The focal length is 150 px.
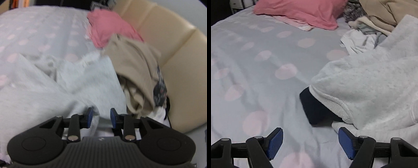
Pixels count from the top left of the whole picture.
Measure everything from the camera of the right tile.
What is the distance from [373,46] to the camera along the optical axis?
0.49 m

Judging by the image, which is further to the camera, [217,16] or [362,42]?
[217,16]

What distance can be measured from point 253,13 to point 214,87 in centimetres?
88.4

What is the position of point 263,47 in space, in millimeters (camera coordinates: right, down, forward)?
(-225, -160, 621)

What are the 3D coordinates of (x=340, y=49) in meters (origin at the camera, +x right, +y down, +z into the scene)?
(0.098, -0.131, 0.558)

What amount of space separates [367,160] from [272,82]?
41.9 cm

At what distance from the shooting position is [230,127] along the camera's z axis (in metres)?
0.34

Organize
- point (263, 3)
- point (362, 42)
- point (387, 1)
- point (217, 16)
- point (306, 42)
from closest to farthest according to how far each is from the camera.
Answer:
point (387, 1) → point (362, 42) → point (306, 42) → point (263, 3) → point (217, 16)

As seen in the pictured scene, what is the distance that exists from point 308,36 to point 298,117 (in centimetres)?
42.1

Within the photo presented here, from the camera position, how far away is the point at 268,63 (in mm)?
531

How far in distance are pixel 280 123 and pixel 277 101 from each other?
0.234 feet

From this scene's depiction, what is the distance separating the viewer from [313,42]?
24.24 inches

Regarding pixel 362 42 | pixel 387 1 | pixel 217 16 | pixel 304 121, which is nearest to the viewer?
pixel 304 121

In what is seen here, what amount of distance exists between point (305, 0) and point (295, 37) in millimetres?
277

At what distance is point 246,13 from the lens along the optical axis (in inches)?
45.11

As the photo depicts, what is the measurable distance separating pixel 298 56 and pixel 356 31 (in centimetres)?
25.7

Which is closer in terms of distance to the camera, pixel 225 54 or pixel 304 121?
pixel 304 121

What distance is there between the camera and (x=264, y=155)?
3.01 inches

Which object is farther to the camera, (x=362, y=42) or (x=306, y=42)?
(x=306, y=42)

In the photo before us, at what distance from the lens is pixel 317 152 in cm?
28.8

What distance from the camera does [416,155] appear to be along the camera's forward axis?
69 millimetres

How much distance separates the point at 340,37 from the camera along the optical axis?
0.63 m

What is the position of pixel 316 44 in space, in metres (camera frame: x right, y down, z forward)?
(0.007, -0.161, 0.600)
